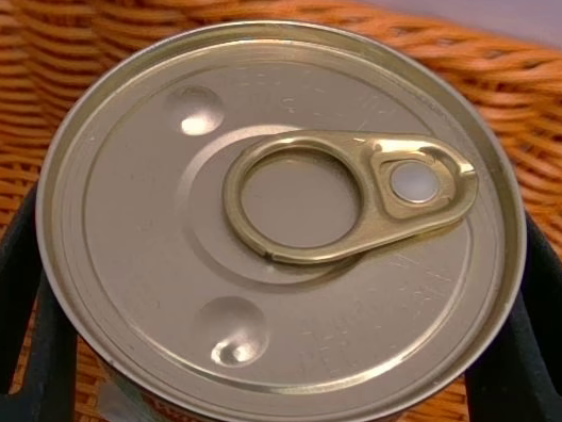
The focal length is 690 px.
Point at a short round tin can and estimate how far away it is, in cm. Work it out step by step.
Position in the image: (281, 215)
Endpoints: (168, 40), (396, 416)
Size in the image = √((396 − 168)² + (416 − 40)²) = 440 px
True size ≈ 6.3 cm
Depth = focal length × true size ÷ size in the image = 690 × 6.3 ÷ 440 = 9.9 cm
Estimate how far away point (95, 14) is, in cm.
19.2
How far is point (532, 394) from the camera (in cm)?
8.3
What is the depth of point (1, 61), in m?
0.214
